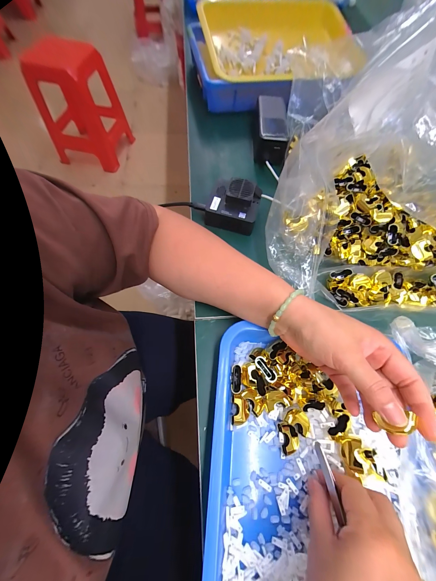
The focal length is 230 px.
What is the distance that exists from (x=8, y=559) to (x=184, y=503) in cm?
37.3

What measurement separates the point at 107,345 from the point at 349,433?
0.275 m

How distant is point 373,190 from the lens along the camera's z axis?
0.340m

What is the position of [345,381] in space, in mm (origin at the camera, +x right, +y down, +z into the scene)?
(132, 94, 236)

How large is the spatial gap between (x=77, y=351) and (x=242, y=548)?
23.7 cm

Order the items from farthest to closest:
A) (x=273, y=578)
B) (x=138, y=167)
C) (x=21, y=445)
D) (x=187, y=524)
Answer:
(x=138, y=167) > (x=187, y=524) > (x=273, y=578) > (x=21, y=445)

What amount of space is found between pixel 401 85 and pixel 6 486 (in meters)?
0.553

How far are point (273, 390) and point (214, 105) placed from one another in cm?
55.0

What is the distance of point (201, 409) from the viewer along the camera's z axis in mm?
266

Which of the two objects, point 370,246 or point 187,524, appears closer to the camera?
point 370,246

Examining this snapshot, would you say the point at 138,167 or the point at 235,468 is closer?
the point at 235,468

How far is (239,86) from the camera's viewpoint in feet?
1.445

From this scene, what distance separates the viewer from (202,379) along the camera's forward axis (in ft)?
0.917

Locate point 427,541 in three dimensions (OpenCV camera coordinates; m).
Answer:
(0.193, 0.232, 0.210)

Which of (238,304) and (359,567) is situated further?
(238,304)

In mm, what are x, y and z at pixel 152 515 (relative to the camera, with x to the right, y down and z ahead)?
(-124, 430, 436)

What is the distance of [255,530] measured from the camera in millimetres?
220

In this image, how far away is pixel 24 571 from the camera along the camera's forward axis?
17.2cm

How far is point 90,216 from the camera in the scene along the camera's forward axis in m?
0.222

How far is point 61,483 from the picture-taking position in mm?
196

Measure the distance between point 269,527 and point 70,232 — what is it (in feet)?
1.103

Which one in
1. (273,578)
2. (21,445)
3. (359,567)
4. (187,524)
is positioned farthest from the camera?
(187,524)

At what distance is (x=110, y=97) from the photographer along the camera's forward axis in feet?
4.276
